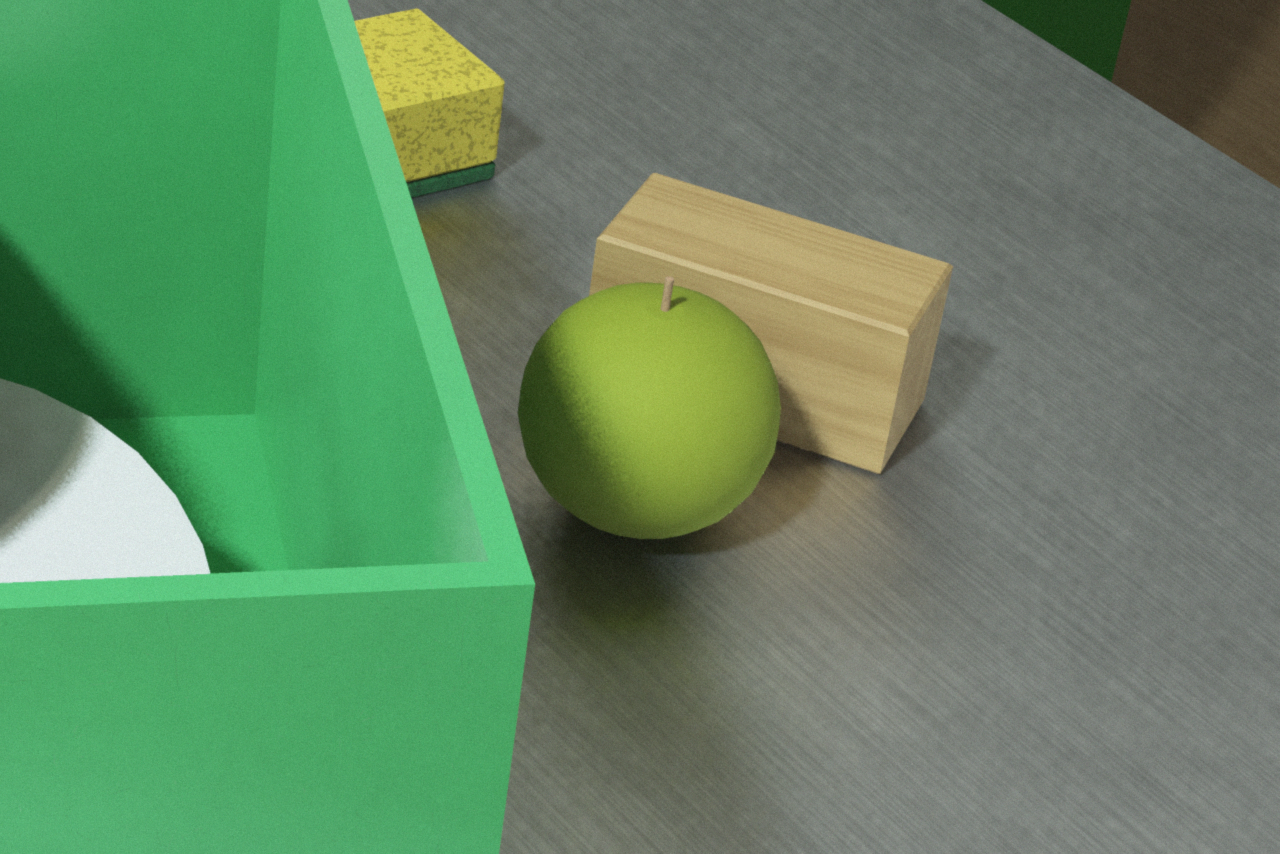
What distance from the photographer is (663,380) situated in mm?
814

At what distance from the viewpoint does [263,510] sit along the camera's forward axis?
84.1 cm

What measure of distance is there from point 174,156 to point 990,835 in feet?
0.95

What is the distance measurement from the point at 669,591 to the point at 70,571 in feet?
0.61

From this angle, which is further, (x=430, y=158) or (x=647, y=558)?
(x=430, y=158)

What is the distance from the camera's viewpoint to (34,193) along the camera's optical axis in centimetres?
81.9

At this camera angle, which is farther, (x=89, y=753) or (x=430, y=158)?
(x=430, y=158)

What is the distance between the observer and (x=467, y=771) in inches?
22.89

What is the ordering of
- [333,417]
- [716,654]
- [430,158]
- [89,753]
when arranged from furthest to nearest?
[430,158], [716,654], [333,417], [89,753]

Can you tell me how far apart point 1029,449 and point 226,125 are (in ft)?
0.89

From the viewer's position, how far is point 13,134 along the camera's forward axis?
0.81m

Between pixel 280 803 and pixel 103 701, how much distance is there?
45mm

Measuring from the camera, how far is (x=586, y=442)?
2.686 ft

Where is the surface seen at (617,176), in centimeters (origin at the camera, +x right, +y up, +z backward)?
(-0.8, 8.7, -102.7)

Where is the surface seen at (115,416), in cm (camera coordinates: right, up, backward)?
(-15.4, 0.3, -86.8)

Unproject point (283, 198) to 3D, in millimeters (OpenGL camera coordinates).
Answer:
(-97, 62, -808)

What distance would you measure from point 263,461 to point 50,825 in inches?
11.92

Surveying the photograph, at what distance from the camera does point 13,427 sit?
75.4 centimetres

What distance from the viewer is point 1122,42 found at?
329.3cm

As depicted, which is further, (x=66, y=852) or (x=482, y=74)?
(x=482, y=74)

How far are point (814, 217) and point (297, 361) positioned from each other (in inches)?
11.03

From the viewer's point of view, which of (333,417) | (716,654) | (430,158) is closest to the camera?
(333,417)

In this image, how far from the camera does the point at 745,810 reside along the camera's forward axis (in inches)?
30.21
